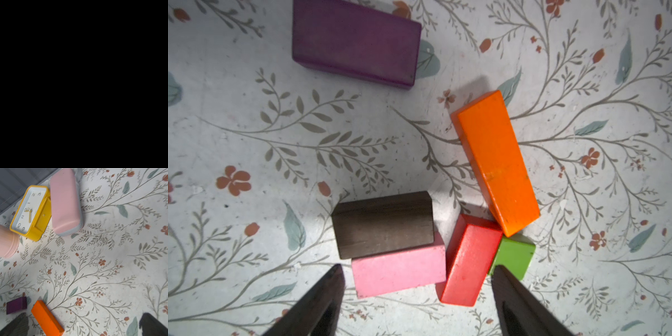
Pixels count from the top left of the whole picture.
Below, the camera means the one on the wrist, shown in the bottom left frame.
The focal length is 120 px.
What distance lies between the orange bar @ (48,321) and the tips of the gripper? 7.4 inches.
